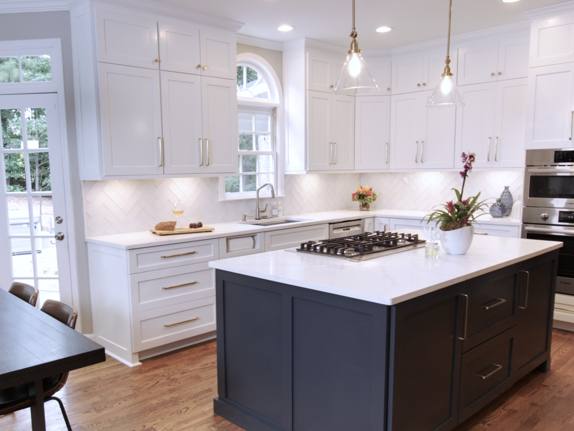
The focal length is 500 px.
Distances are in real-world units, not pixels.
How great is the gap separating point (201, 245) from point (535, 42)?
329 centimetres

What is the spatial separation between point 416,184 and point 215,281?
3.91m

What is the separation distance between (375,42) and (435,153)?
4.34 ft

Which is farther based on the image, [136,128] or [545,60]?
[545,60]

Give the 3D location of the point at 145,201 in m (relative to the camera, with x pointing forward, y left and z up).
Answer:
(4.28, 1.24, 0.12)

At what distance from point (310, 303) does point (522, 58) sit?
3890 millimetres

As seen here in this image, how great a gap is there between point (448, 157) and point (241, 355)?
145 inches

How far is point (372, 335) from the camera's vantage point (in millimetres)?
2122

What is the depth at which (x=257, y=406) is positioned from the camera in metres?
2.66

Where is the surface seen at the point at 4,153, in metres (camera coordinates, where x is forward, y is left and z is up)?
(3.72, 2.20, 0.48)

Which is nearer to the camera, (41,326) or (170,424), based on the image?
(41,326)

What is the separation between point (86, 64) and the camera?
3656 mm

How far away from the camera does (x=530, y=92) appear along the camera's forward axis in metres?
4.63

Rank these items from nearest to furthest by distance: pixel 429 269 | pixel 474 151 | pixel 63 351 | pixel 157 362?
1. pixel 63 351
2. pixel 429 269
3. pixel 157 362
4. pixel 474 151

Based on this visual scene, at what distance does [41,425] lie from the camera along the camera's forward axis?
6.22ft

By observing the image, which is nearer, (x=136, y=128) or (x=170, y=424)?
(x=170, y=424)

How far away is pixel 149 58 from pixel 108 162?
0.89 m

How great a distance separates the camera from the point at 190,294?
13.0ft

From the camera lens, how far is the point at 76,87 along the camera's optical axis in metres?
3.77

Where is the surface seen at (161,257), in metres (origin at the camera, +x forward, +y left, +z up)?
(3.72, 0.97, -0.32)

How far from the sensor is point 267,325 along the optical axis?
2.53 m

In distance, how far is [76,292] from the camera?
391 centimetres

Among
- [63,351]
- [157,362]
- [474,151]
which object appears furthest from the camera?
[474,151]
